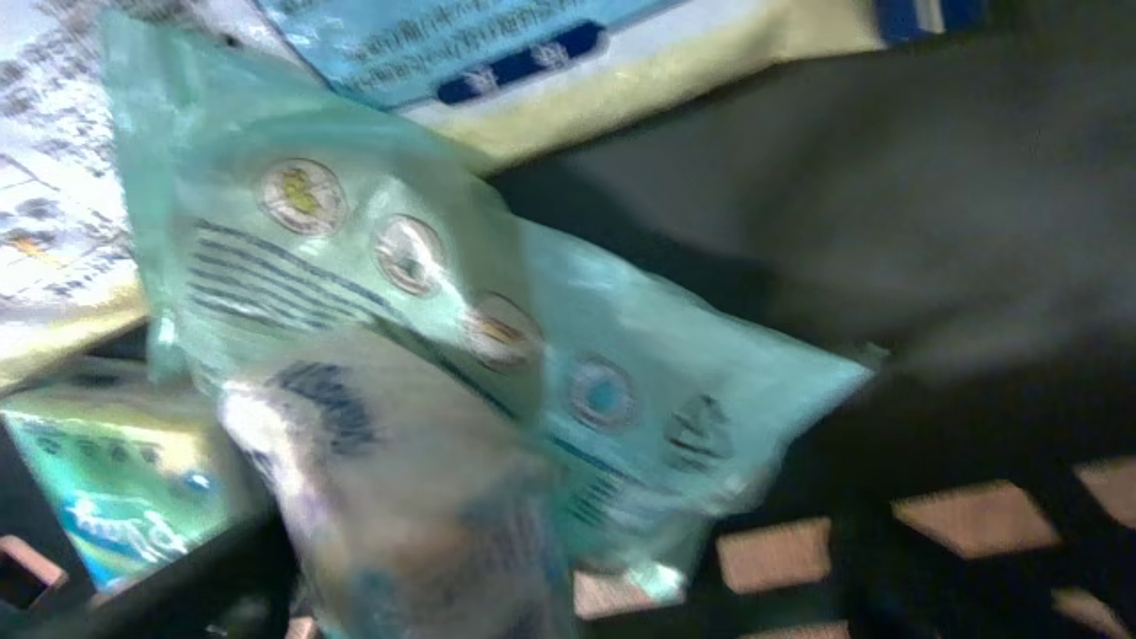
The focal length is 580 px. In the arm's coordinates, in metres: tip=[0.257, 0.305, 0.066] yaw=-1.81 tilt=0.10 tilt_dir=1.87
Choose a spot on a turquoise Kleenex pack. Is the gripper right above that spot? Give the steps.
Turquoise Kleenex pack: at (316, 219)
Spot straight below the gripper: (564, 524)
Error right in the image ≈ -0.041 m
Error up in the image ≈ 0.046 m
Image right, in the arm's axes = (cos(yaw), sin(yaw)) = (cos(-1.81), sin(-1.81)) = (-0.237, -0.972)
Image up, in the arm's axes = (-sin(yaw), cos(yaw)) = (0.972, -0.237)
Move = error right × image right + error up × image up = -0.041 × (-0.237, -0.972) + 0.046 × (0.972, -0.237) = (0.054, 0.029) m
Goal = tip + move = (0.257, 0.305) + (0.054, 0.029) = (0.311, 0.334) m
Distance to move = √(0.054² + 0.029²) = 0.061 m
Lined up (within 0.02 m)? 0.061 ≥ 0.02, so no
